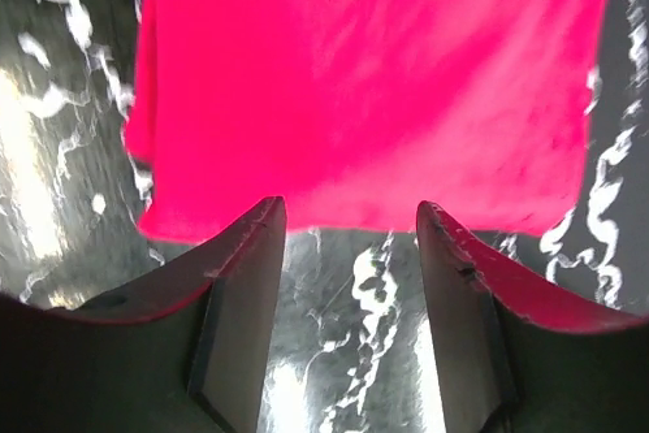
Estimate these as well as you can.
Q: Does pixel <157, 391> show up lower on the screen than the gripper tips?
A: Yes.
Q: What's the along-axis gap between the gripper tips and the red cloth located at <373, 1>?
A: 0.101 m.
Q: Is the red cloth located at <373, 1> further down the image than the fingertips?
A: No.
